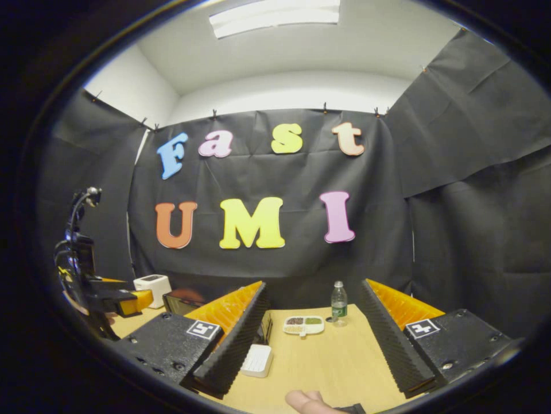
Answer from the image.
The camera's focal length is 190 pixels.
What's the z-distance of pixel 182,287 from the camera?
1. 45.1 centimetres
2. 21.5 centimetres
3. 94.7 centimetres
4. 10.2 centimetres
3. 94.7 centimetres
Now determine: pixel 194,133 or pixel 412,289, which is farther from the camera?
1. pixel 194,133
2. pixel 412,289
1. pixel 194,133
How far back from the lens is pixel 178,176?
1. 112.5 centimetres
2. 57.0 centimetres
1. 112.5 centimetres
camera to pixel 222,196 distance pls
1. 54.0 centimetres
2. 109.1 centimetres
2. 109.1 centimetres
